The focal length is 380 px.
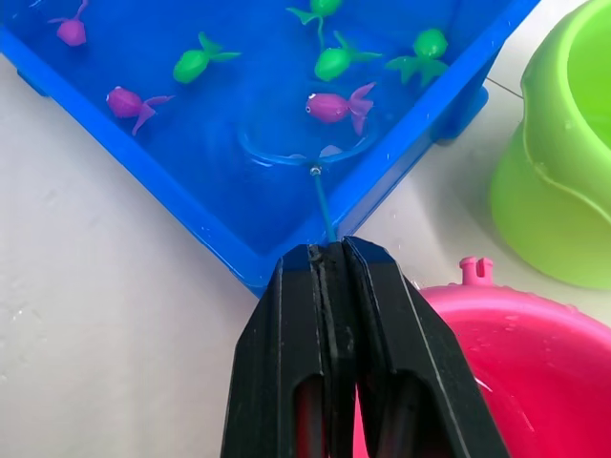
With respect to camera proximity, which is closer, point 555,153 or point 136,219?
point 555,153

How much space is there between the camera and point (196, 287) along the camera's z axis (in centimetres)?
21.2

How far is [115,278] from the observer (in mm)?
220

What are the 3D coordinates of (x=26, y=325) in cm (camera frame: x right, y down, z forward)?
(-16.1, 5.8, 21.5)

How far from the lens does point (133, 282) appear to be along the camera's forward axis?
21.8 cm

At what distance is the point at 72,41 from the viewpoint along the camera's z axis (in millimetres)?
239

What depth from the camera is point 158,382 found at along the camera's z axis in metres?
0.196

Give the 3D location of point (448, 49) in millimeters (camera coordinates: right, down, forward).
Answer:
(81, -100, 210)

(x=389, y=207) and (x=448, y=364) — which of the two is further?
(x=389, y=207)

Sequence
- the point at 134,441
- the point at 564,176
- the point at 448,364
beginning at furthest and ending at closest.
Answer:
the point at 134,441
the point at 564,176
the point at 448,364

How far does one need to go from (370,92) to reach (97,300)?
0.199 metres

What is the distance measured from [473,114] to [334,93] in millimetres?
80

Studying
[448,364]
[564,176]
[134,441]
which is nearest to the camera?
[448,364]

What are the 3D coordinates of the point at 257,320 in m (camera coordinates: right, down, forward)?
(-0.008, 0.016, 0.065)

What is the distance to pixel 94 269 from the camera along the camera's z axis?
223 mm

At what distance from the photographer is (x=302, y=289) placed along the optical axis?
0.220ft

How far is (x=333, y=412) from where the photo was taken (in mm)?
60

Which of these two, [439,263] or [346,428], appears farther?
[439,263]

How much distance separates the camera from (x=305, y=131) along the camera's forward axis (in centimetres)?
21.3

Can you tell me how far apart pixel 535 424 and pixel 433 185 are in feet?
0.401

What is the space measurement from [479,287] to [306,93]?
0.504ft

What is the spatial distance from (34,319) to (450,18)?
0.961ft
